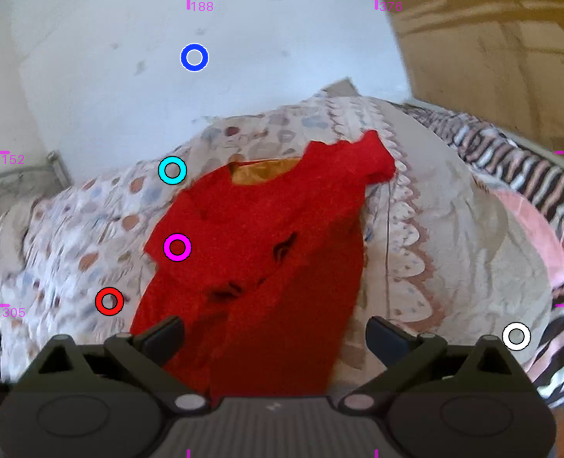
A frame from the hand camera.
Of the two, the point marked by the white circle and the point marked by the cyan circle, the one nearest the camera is the point marked by the white circle.
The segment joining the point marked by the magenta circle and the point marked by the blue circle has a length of 1372 mm.
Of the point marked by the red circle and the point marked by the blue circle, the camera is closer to the point marked by the red circle.
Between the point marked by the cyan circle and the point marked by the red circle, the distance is 425 mm.
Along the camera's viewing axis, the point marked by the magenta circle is 420 mm out.
